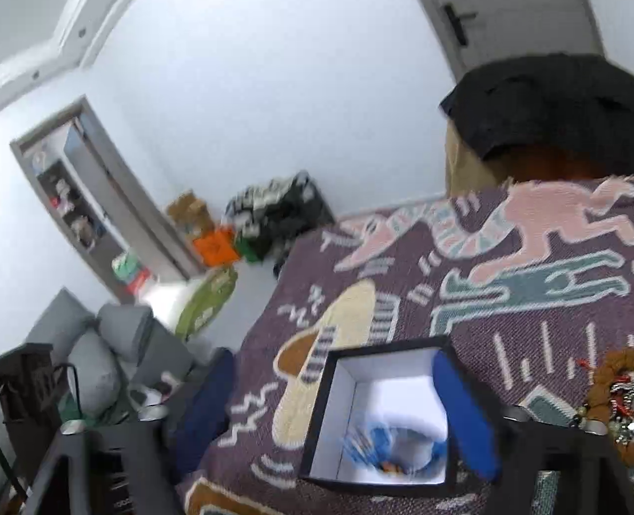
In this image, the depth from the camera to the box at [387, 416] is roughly 0.23 m.
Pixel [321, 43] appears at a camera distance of 1.31 m.
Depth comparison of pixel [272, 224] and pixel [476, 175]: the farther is pixel [272, 224].
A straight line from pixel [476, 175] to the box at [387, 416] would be 0.46 m long.
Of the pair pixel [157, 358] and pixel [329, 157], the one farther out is pixel [329, 157].
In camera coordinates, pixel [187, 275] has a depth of 2.83 m.
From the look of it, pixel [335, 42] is 1.29 m from the camera.
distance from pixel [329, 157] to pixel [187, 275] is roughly 1.87 m
